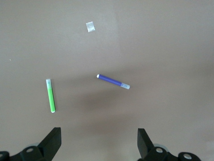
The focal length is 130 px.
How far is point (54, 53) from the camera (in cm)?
45.1
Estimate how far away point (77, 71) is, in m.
0.47
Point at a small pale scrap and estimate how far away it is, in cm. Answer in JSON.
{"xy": [90, 26], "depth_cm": 43.6}
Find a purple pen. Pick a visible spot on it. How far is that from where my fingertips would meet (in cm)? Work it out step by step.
Where the fingertips would meet: at (99, 131), depth ≈ 16.4 cm
Purple pen: at (113, 82), depth ≈ 48.5 cm
Ahead = object depth − fingertip depth = 48.5 − 16.4 = 32.1 cm
Right of the fingertips ≈ 3.1 cm
Down from the fingertips ≈ -6.2 cm
Distance = √(ahead² + right² + down²) = √(32.1² + 3.1² + (-6.2)²) = 32.8 cm
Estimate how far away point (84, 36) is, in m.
0.44
